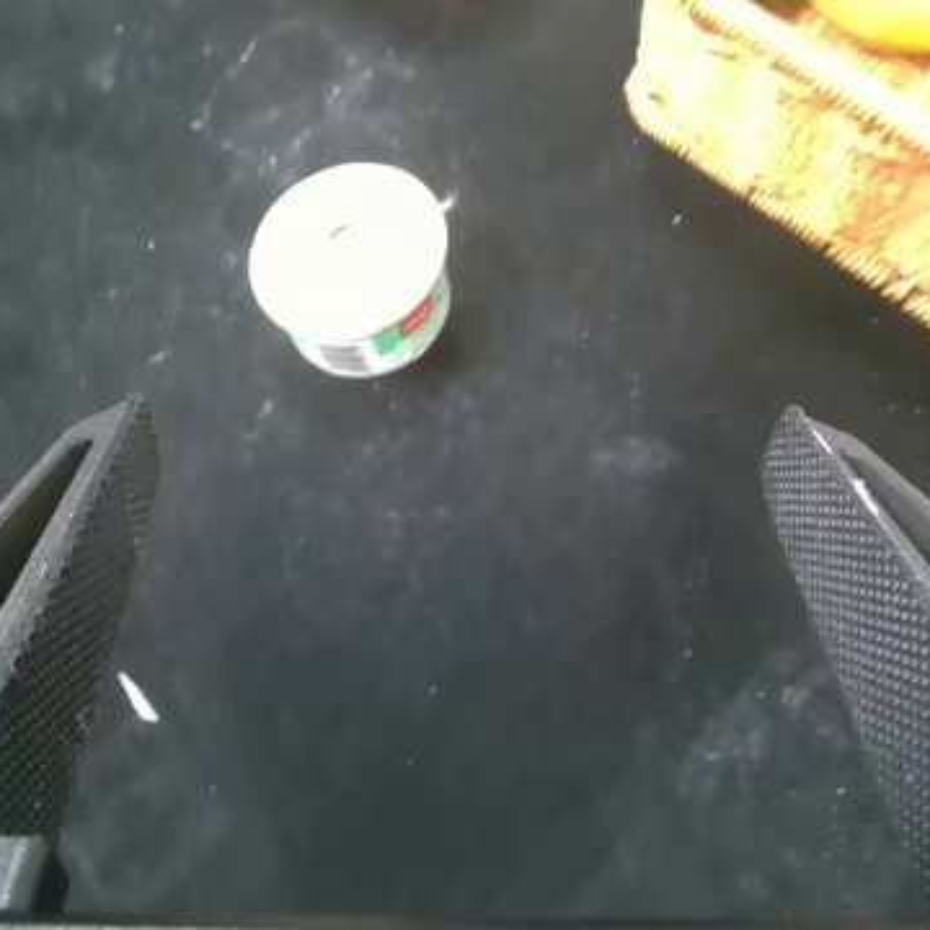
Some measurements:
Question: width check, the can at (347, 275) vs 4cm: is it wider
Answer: yes

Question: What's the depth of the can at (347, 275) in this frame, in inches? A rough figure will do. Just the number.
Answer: 11

